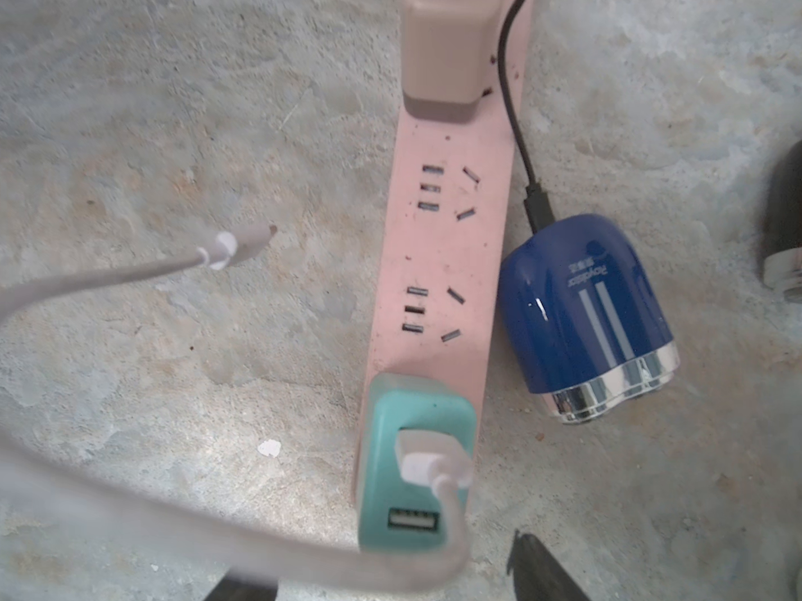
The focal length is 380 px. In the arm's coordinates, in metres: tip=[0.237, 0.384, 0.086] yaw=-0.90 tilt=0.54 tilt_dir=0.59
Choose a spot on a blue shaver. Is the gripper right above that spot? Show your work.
Blue shaver: pixel (583, 315)
Going straight down, the gripper lands at: (389, 473)
Error right in the picture ≈ 0.068 m
Error up in the picture ≈ 0.061 m
Picture right, in the arm's axes = (cos(yaw), sin(yaw)) = (cos(-0.90), sin(-0.90)) = (0.622, -0.783)
Picture up, in the arm's axes = (-sin(yaw), cos(yaw)) = (0.783, 0.622)
Move = error right × picture right + error up × picture up = 0.068 × (0.622, -0.783) + 0.061 × (0.783, 0.622) = (0.090, -0.015) m
New position = tip + move = (0.237, 0.384) + (0.090, -0.015) = (0.327, 0.369) m
Distance to move = √(0.090² + (-0.015)²) = 0.091 m
Lined up (within 0.02 m)? 0.091 ≥ 0.02, so no
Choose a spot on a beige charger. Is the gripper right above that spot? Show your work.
Beige charger: pixel (449, 41)
Going straight down, the gripper lands at: (389, 473)
Error right in the picture ≈ 0.016 m
Error up in the picture ≈ 0.136 m
Picture right, in the arm's axes = (cos(yaw), sin(yaw)) = (cos(-0.90), sin(-0.90)) = (0.622, -0.783)
Picture up, in the arm's axes = (-sin(yaw), cos(yaw)) = (0.783, 0.622)
Move = error right × picture right + error up × picture up = 0.016 × (0.622, -0.783) + 0.136 × (0.783, 0.622) = (0.116, 0.072) m
New position = tip + move = (0.237, 0.384) + (0.116, 0.072) = (0.353, 0.456) m
Distance to move = √(0.116² + 0.072²) = 0.137 m
Lined up (within 0.02 m)? 0.137 ≥ 0.02, so no
